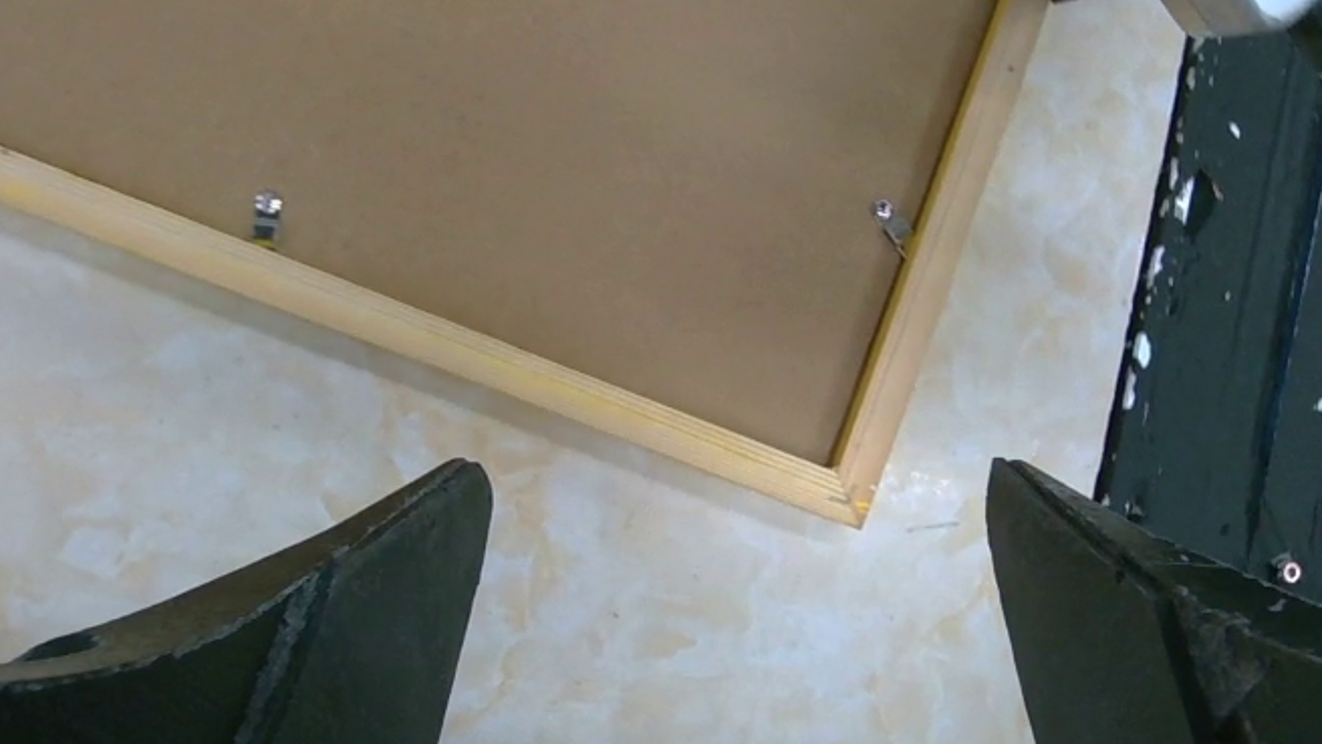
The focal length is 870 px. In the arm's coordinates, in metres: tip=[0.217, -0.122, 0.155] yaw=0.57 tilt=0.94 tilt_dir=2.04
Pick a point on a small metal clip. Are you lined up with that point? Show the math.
Small metal clip: at (891, 222)
Spot straight below the gripper: (686, 460)
Offset right in the image: about 0.073 m
Offset up in the image: about 0.082 m
Image right, in the arm's axes = (cos(yaw), sin(yaw)) = (cos(0.57), sin(0.57)) = (0.842, 0.540)
Image up, in the arm's axes = (-sin(yaw), cos(yaw)) = (-0.540, 0.842)
Move = offset right * image right + offset up * image up = 0.073 * (0.842, 0.540) + 0.082 * (-0.540, 0.842) = (0.017, 0.108) m
Target = tip + move = (0.217, -0.122) + (0.017, 0.108) = (0.234, -0.014) m
Distance to move = sqrt(0.017^2 + 0.108^2) = 0.109 m
Lined up (within 0.02 m)? 0.109 >= 0.02, so no
